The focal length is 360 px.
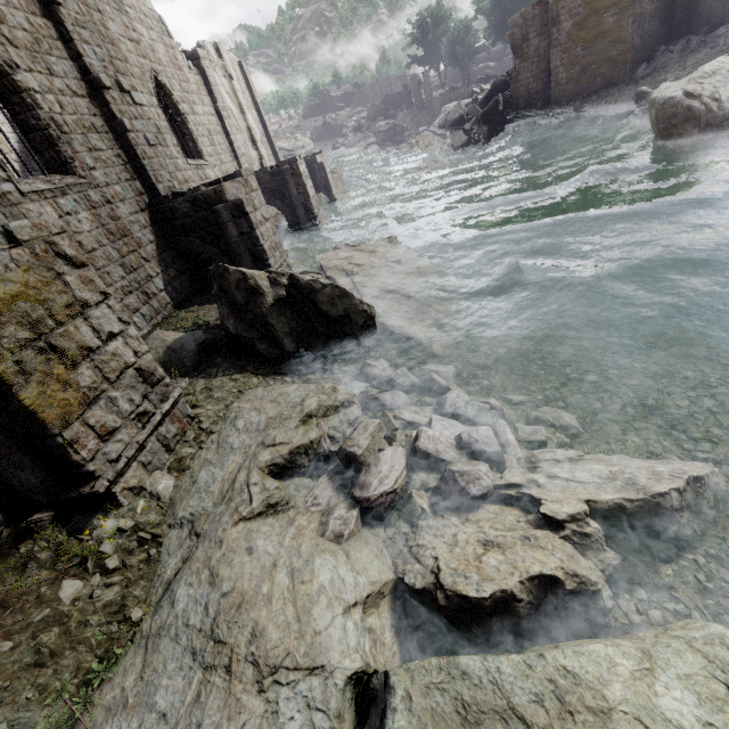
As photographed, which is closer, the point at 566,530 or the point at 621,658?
the point at 621,658

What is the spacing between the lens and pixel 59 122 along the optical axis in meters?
8.81

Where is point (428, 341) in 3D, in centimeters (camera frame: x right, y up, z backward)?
(149, 54, -842)

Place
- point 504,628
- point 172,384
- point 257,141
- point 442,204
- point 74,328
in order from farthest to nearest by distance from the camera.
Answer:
point 257,141
point 442,204
point 172,384
point 74,328
point 504,628

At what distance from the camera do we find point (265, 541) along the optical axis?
172 inches

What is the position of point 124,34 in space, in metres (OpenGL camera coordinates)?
(-8.21, 11.29, -12.48)

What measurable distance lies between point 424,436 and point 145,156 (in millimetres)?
12199

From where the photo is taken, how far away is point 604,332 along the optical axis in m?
8.21

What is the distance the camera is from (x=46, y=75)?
873 centimetres

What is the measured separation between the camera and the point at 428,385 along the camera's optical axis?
7.09m

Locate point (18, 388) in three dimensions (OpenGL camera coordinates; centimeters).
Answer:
(-378, -27, -398)

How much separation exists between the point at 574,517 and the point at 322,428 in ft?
12.0

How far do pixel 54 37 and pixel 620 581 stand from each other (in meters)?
16.0

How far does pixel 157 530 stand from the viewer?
16.2 ft

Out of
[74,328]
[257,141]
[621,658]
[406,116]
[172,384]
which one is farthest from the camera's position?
[406,116]

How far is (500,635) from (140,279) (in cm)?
1120

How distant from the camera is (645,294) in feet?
30.3

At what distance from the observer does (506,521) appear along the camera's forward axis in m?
4.23

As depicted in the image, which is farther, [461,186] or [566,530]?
[461,186]

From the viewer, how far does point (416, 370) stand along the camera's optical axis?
7.44 meters

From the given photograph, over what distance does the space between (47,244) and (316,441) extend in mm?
4499

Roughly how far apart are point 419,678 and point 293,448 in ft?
11.1

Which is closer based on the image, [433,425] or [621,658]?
[621,658]
